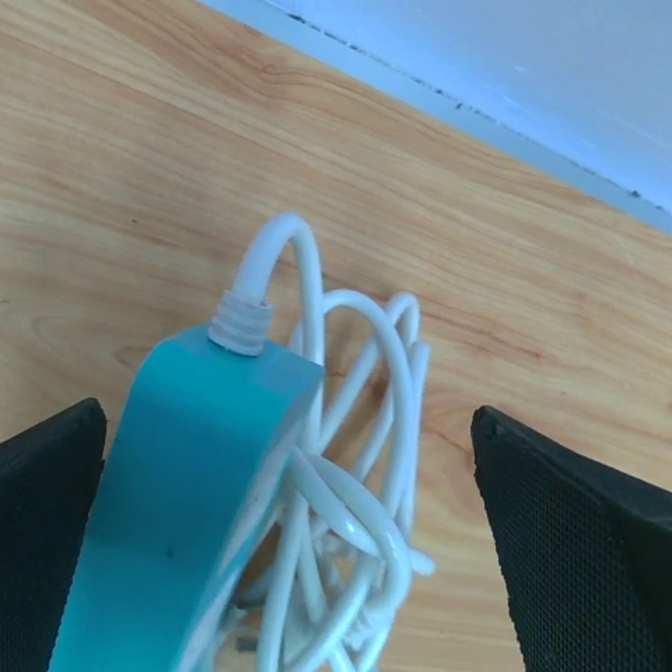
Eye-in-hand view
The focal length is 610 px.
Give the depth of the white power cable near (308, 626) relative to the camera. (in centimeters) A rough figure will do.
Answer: 20 centimetres.
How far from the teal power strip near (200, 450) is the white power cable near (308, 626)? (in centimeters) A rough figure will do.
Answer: 11 centimetres.
